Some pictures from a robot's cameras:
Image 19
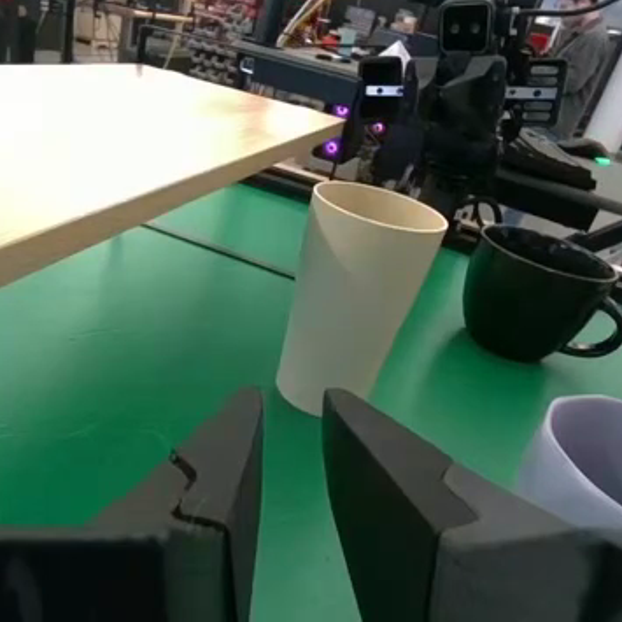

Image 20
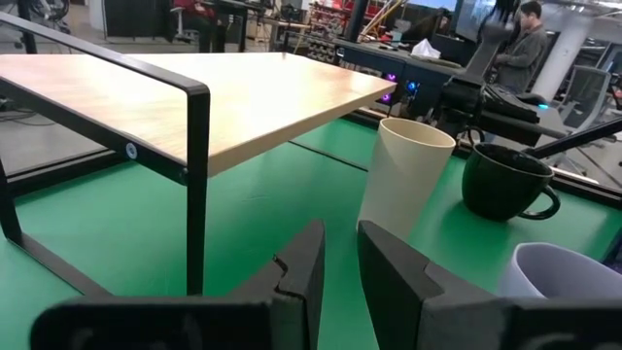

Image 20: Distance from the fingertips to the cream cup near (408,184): 0.215m.
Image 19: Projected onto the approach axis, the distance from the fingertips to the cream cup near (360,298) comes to 0.197m.
